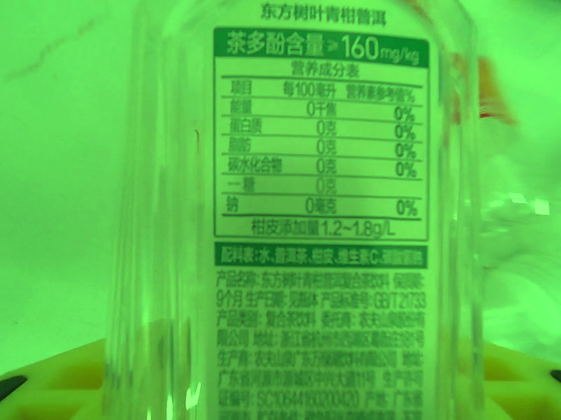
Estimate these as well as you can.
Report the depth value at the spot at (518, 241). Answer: 204 mm
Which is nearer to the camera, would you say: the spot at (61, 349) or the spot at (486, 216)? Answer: the spot at (61, 349)
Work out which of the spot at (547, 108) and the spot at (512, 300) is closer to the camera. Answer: the spot at (512, 300)
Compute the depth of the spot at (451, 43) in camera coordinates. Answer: 234 mm
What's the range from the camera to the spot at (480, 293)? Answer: 161 mm
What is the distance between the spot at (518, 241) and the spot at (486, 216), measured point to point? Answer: 25 mm
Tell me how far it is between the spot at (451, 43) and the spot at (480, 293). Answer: 172 mm
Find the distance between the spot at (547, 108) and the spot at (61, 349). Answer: 324 mm
